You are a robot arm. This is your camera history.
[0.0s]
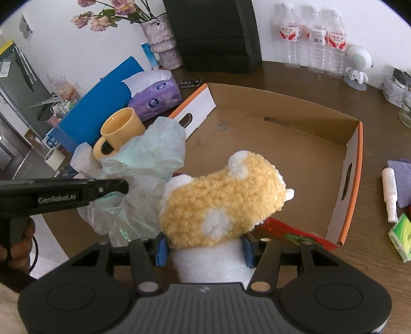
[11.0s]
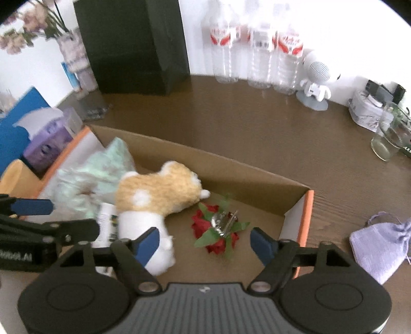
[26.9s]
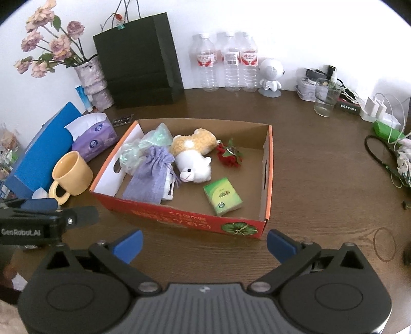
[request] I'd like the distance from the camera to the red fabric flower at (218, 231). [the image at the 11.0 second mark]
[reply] 193 millimetres from the camera.
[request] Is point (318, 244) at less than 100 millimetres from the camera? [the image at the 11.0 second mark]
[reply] No
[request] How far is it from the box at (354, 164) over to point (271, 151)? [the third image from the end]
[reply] Around 156 millimetres.
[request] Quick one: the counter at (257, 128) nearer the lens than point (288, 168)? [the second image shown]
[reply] No
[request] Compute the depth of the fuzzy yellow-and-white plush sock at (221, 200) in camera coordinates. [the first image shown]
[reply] Around 112 millimetres.
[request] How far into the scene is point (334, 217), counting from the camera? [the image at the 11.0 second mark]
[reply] It's 225 millimetres away.
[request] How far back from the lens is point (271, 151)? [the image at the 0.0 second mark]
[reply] About 333 millimetres from the camera.
